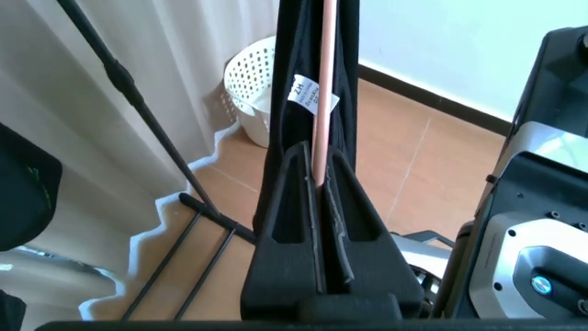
* **the spot at pixel (134, 230) to the spot at pixel (253, 137) dist (cm):** 59.4
* **the spot at pixel (34, 56) distance from lens (cm):** 58.3
* **farther from lens, the spot at pixel (522, 211) or the spot at pixel (134, 230):** spot at pixel (134, 230)
* **the spot at pixel (253, 137) depth (cm):** 132.3
* **lens-to-spot at pixel (559, 243) distance (cm):** 30.4
* **the spot at pixel (546, 196) z distance from camera (cm):** 34.5
* **camera depth of the spot at pixel (231, 239) (cm):** 118.2
